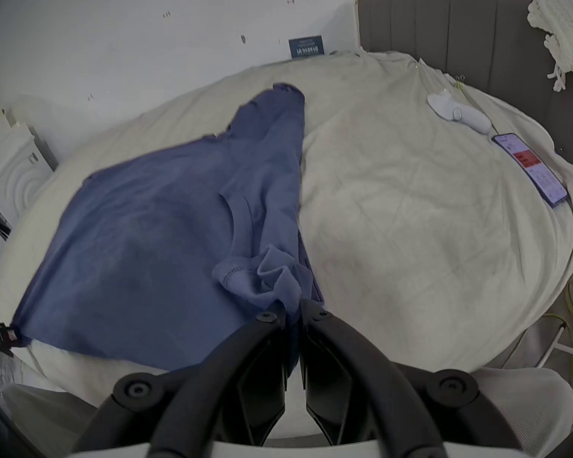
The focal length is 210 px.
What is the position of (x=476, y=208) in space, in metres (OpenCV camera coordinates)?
(0.211, -0.017, 0.175)

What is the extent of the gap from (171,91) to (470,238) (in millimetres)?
1319

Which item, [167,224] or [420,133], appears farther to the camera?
[420,133]

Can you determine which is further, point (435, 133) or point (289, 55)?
point (289, 55)

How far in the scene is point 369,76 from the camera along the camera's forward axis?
0.427 m

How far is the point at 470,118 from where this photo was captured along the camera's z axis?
9.60 inches

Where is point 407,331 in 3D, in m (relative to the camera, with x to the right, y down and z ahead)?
(0.094, 0.085, 0.141)

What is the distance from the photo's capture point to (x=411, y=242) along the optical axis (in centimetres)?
17.8

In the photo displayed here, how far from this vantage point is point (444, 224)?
0.177 metres

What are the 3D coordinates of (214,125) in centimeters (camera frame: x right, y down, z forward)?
(-16.0, -22.2, 41.2)

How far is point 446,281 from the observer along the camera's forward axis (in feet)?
0.494

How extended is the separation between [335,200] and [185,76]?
114.1 centimetres

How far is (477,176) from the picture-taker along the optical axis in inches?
7.72

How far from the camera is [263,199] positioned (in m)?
0.226

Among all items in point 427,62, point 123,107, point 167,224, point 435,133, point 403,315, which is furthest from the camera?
point 123,107

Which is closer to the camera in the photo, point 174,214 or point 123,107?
point 174,214

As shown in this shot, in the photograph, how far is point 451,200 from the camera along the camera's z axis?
0.623 ft

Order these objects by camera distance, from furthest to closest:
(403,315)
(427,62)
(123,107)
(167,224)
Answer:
(123,107) > (427,62) > (167,224) > (403,315)

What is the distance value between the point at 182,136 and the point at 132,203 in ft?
0.733

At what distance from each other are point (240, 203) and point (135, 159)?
356 mm

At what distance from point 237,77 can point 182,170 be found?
28.57 inches

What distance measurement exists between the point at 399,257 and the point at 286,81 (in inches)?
22.41

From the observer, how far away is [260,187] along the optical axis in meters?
0.233
